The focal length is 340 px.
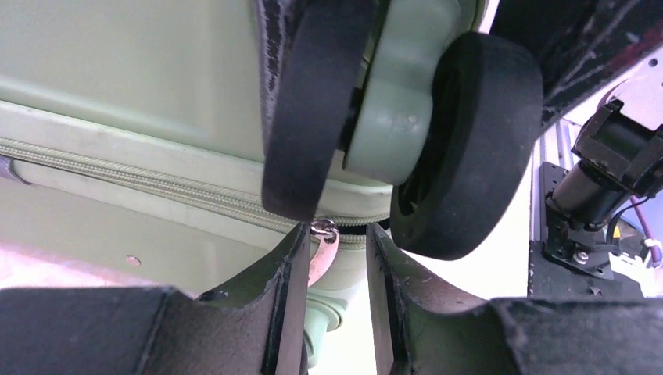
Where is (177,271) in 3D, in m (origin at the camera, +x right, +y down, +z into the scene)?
(-0.101, 0.053, 0.213)

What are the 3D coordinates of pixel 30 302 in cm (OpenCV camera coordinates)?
(-3.0, 1.1, 3.3)

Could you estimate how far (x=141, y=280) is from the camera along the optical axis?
0.806ft

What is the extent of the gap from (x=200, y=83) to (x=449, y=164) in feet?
0.324

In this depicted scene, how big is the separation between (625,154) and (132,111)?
40.0 cm

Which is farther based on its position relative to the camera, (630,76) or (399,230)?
(630,76)

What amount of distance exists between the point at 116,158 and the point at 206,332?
0.431 feet

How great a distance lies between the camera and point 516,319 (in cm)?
3.2

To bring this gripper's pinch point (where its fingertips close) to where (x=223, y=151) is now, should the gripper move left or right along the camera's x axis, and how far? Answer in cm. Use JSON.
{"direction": "left", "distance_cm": 4.7}

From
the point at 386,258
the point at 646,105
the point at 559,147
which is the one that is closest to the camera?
the point at 386,258

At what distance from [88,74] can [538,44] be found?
14.9 centimetres

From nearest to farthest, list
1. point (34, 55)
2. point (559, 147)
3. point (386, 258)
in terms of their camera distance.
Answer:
point (386, 258) → point (34, 55) → point (559, 147)

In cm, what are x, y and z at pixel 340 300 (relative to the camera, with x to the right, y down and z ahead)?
(0.2, 7.1, 21.1)

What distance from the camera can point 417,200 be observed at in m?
0.077

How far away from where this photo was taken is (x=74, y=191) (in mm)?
163

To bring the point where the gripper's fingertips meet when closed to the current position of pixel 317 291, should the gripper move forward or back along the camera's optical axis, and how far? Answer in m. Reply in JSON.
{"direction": "forward", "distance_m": 0.053}

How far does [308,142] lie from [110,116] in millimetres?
117

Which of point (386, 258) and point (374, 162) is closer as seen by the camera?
point (374, 162)

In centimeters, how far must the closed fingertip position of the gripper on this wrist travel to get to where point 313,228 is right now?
1.2

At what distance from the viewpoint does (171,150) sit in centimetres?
13.9

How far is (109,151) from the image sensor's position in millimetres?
142

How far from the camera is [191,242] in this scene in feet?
0.613

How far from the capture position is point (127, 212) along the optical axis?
179 mm

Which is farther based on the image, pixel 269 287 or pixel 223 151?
pixel 223 151

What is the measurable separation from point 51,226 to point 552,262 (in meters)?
0.433

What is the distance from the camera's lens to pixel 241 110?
0.416 feet

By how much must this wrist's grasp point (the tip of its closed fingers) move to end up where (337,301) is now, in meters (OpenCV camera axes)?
(0.000, 0.053, 0.063)
